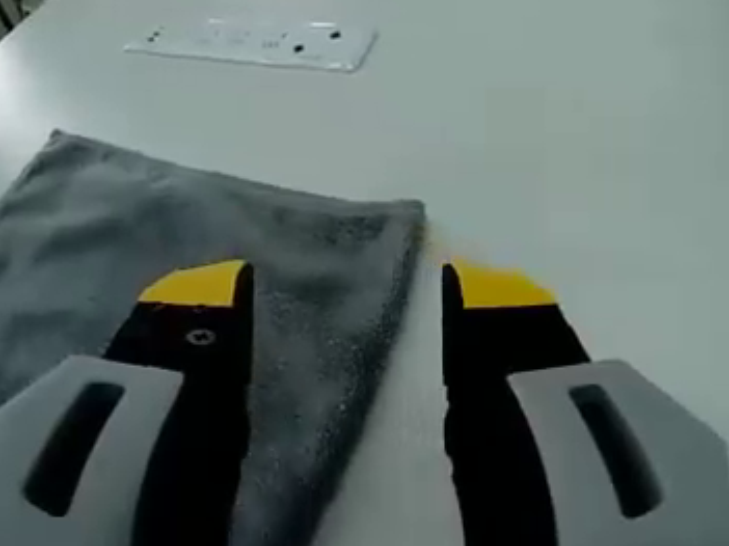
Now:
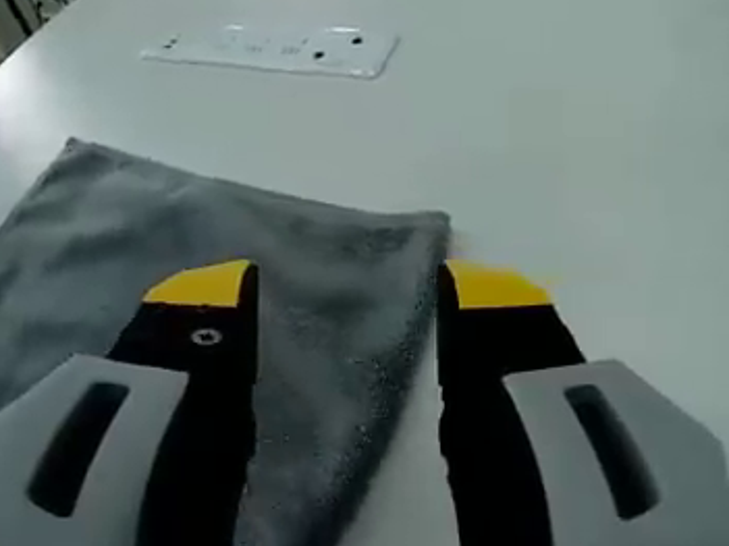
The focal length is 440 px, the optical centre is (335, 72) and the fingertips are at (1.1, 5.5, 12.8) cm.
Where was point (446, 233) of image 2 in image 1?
[421, 221]
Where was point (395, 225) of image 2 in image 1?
[370, 213]
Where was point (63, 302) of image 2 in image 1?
[49, 292]
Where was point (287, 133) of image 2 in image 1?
[269, 126]
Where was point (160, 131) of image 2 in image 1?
[144, 124]
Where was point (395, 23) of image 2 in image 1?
[375, 18]
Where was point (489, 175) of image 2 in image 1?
[463, 166]
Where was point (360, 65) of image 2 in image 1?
[338, 59]
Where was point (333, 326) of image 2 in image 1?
[314, 311]
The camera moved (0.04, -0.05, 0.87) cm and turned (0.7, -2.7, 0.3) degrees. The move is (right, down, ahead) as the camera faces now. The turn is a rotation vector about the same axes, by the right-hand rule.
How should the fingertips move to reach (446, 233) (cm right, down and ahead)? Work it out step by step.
In image 1: (421, 221)
Lens distortion: small
With the camera's turn undone = (421, 221) rotated by (-0.7, 2.7, -0.3) degrees = (444, 228)
Shift in y = 228 - 233 = -5 px, too small to triangulate
Depth by eye: about 20.8 cm
Right of the camera: about 5.6 cm
Down from the camera: about 8.2 cm
Offset = (right, down, depth) - fingertips = (5.6, 8.2, 20.8) - (1.1, 5.5, 12.8) = (4.5, 2.7, 8.0) cm
Would closing now pinch that exact spot? no
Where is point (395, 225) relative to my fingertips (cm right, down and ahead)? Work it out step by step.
In image 1: (370, 213)
Lens distortion: small
With the camera's turn undone = (370, 213) rotated by (-0.7, 2.7, -0.3) degrees = (392, 219)
Shift in y = 219 - 225 = -6 px, too small to triangulate
Depth by eye: about 22.0 cm
Right of the camera: about 3.1 cm
Down from the camera: about 8.1 cm
Offset = (right, down, depth) - fingertips = (3.1, 8.1, 22.0) - (1.1, 5.5, 12.8) = (2.0, 2.6, 9.2) cm
Would closing now pinch that exact spot? no
